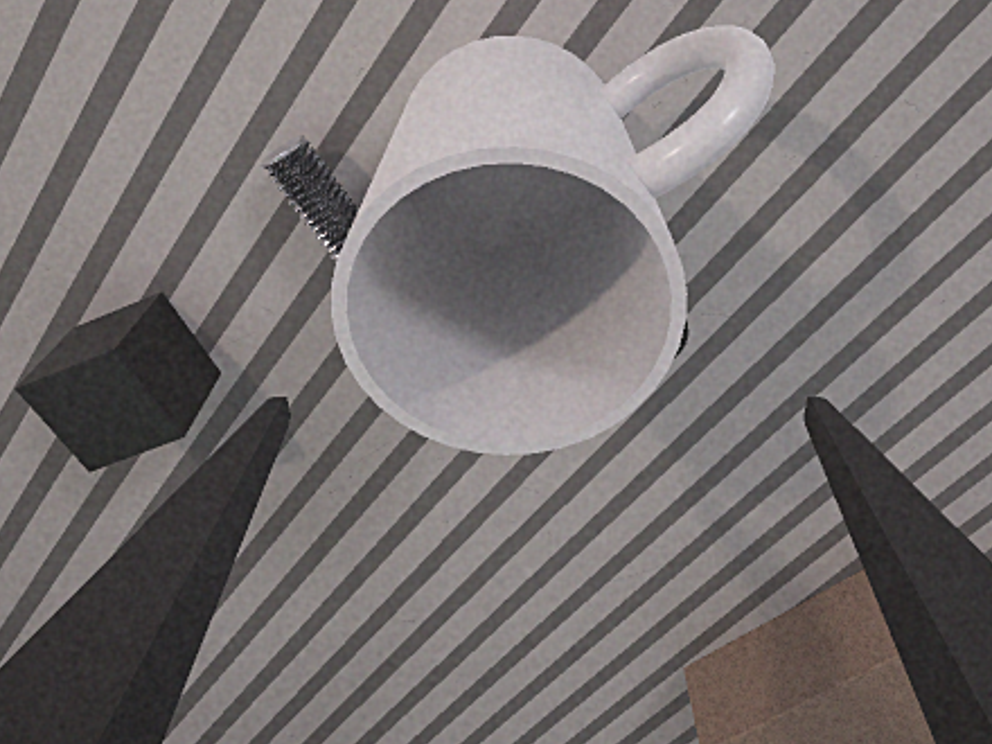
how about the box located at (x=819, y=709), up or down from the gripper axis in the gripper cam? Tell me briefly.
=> Head down to aim at the box located at (x=819, y=709).
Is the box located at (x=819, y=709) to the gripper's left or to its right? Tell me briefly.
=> Right, no doubt.
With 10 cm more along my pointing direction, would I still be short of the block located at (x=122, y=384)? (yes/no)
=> No
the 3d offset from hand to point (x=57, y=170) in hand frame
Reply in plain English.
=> 15.1 cm to the left, 0.2 cm up and 11.2 cm forward, relative to the hand.
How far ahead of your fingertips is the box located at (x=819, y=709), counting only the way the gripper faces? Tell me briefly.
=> Roughly 7.8 cm ahead of the tips.
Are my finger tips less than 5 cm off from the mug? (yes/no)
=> No
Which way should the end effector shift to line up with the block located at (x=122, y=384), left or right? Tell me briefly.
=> Left, that's it.
